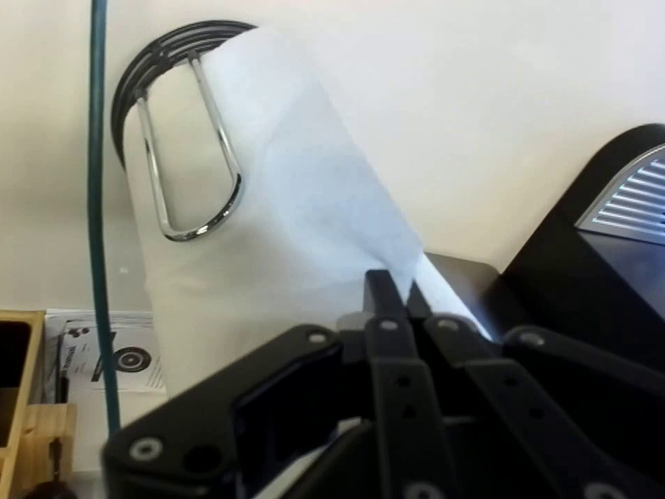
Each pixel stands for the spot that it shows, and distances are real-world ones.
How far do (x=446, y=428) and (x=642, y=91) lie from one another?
1.726 feet

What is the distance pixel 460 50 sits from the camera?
0.427m

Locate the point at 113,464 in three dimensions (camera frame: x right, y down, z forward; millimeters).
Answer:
(-35, 34, 78)

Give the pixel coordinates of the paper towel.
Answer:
(332,173)

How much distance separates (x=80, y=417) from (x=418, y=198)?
1.443 feet

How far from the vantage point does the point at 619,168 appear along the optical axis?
1.733ft

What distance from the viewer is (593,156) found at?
548 millimetres

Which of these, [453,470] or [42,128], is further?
[42,128]

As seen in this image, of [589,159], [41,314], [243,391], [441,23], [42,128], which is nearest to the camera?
[243,391]

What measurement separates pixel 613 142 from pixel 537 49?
0.512 feet

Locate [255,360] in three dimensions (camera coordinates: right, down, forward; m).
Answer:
(-0.017, 0.024, 0.110)

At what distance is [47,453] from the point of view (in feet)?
1.375

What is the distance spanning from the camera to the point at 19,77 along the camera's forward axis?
0.344 metres

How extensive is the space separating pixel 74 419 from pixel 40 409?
0.029m

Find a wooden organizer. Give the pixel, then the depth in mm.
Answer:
(35, 336), 465 mm

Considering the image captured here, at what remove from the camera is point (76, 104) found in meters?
0.367

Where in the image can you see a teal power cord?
(95, 173)

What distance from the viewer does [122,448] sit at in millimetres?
83

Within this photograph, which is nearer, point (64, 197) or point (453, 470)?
point (453, 470)

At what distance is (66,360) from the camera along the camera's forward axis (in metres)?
0.521
